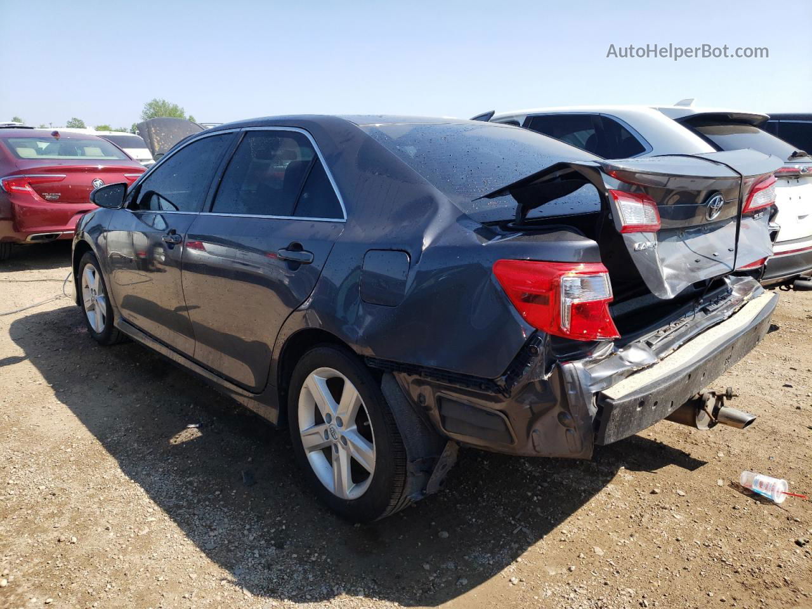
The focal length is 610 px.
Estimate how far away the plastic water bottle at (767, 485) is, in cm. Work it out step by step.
Endpoints: (741, 472), (788, 496)
Real span ≈ 23.9 cm
Span in pixels = √((788 - 741)² + (496 - 472)²) = 53 px
Distance from the camera = focal length · real span / span in pixels = 610 · 23.9 / 53 = 275.1 cm
